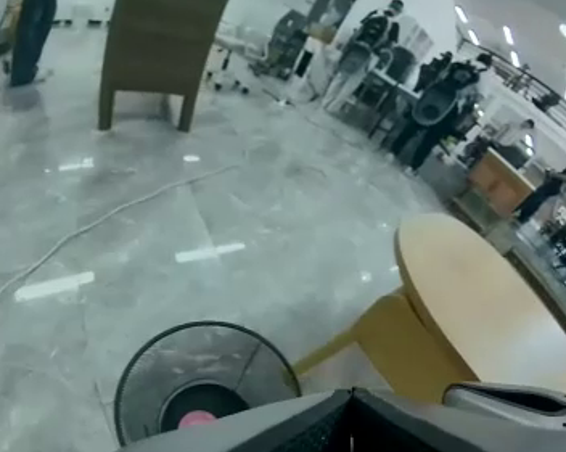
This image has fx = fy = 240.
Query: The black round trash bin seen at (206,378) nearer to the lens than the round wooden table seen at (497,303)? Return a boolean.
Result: false
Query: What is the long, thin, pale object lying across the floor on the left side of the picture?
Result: A cable or cord
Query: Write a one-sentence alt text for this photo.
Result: A tilted gripper-camera view of a large, bright indoor room with a shiny grey floor, furniture and several people in the background.
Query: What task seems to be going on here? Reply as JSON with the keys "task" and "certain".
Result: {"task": "possibly putting something into or taking it out of a round mesh bin", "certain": false}
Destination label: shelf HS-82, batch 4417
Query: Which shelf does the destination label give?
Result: Shelf HS-82
